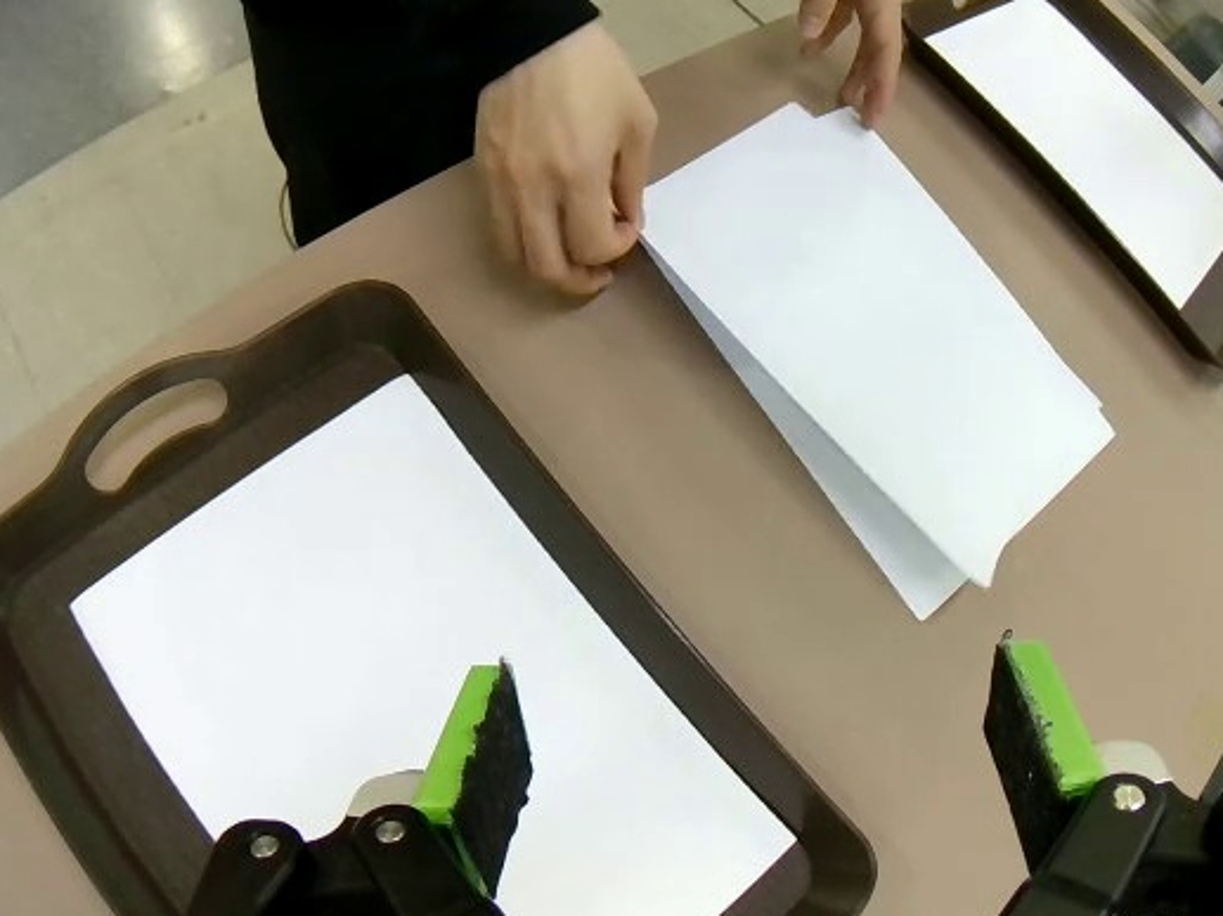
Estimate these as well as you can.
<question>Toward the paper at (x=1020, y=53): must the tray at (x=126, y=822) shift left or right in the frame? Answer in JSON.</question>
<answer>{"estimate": "right"}</answer>
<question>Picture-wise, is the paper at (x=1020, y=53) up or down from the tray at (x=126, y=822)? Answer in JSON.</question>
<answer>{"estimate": "up"}</answer>
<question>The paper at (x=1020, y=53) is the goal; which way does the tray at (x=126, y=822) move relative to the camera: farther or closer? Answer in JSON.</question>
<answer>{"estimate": "farther"}</answer>
